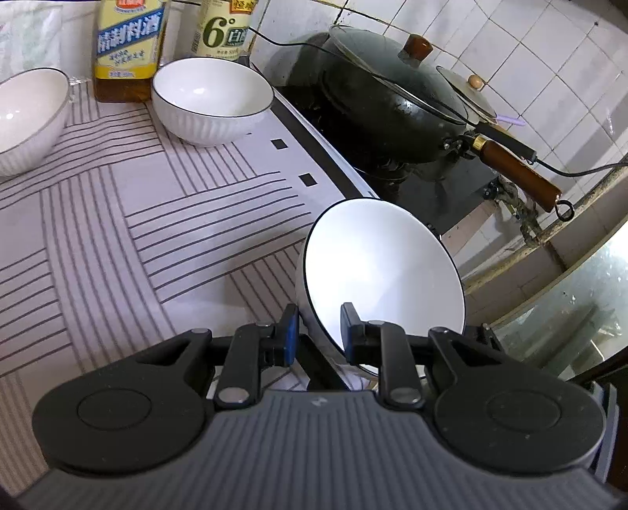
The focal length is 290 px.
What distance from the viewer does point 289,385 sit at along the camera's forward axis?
0.18m

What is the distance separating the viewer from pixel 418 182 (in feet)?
1.71

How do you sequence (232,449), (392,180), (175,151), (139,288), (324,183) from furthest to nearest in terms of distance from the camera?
(392,180), (324,183), (175,151), (139,288), (232,449)

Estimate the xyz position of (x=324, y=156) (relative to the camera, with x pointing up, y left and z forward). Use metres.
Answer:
(0.100, -0.010, 0.334)

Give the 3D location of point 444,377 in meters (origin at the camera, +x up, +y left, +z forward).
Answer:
(-0.038, -0.036, 0.070)

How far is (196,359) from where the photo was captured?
0.07m

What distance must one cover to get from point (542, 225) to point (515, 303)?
29.8 cm

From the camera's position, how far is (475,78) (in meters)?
0.60

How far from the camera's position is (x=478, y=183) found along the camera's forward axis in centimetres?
68.1

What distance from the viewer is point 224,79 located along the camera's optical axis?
27.3cm

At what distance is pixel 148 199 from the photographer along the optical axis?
211mm

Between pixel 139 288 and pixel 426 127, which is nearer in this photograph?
pixel 139 288

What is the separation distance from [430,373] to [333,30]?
0.44 m

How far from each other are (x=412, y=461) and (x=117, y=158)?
0.948ft

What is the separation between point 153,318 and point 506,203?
97.7 cm

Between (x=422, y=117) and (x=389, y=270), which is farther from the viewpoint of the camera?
(x=422, y=117)

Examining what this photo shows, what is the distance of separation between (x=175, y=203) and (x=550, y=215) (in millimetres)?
1042

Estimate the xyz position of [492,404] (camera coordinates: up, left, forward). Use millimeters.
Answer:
(-37, -41, 51)

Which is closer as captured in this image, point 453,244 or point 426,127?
point 426,127

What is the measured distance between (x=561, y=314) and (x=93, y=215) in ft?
3.37

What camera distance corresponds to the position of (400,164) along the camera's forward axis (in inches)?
18.01

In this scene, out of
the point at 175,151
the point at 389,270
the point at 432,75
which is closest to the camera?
the point at 389,270

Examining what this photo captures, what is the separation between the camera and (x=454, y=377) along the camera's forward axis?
0.06m
